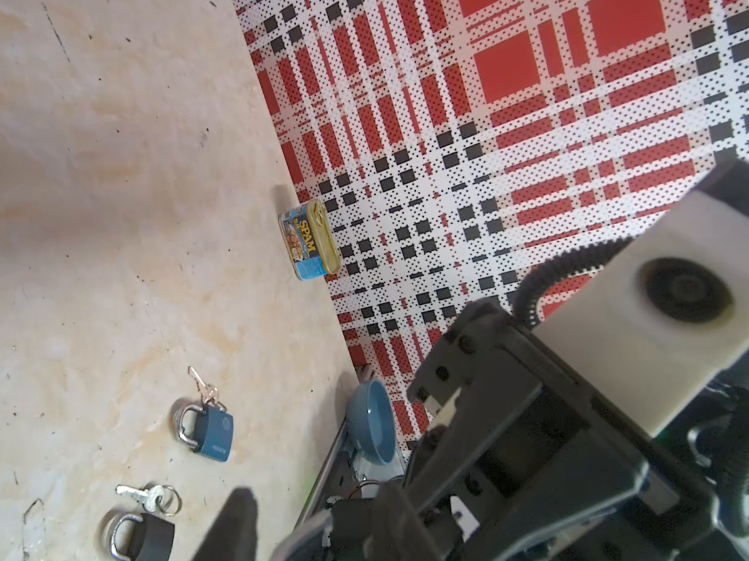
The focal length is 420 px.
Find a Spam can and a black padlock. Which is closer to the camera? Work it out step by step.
Spam can: at (312, 248), depth ~ 58.0 cm
Black padlock: at (149, 547), depth ~ 28.1 cm
Depths: 28.1 < 58.0
Answer: black padlock
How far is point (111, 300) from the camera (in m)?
0.315
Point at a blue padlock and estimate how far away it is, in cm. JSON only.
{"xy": [212, 425], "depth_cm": 35.7}
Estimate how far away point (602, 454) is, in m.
0.135
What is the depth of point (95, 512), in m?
0.268
